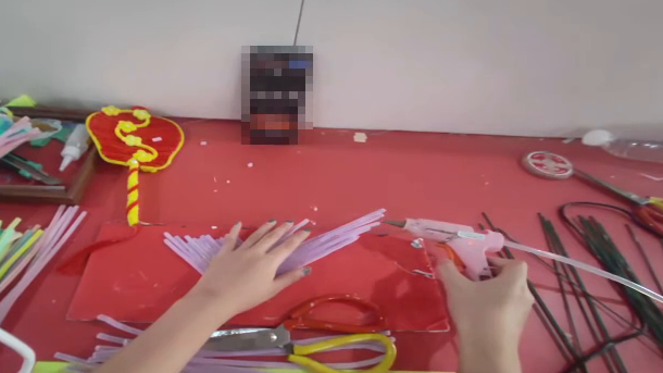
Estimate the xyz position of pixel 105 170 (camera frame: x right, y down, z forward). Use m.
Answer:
(-0.317, -0.033, 0.431)

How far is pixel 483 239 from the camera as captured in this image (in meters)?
0.414

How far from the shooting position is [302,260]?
0.380 m

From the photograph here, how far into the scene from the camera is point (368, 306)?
36.2 centimetres

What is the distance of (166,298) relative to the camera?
1.045 ft

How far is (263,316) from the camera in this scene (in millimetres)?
330

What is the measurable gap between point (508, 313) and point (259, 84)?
17.23 inches

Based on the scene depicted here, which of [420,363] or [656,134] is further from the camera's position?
[656,134]

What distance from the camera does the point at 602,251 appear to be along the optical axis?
532mm

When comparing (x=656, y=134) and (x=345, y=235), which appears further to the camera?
(x=656, y=134)

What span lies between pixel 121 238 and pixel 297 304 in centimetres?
22.9

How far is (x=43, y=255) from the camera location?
316 millimetres

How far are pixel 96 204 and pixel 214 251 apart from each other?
18.3 centimetres

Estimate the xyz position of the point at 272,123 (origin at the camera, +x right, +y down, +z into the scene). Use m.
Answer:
(-0.096, -0.130, 0.548)

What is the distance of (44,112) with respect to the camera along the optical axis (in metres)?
0.476

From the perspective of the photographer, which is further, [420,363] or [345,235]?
[345,235]

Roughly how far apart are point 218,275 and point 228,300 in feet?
0.110

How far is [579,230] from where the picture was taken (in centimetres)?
55.1

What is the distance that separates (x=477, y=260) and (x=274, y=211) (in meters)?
0.237

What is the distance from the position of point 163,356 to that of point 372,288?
23.4cm

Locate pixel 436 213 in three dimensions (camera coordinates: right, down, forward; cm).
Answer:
(13.7, 5.1, 51.4)
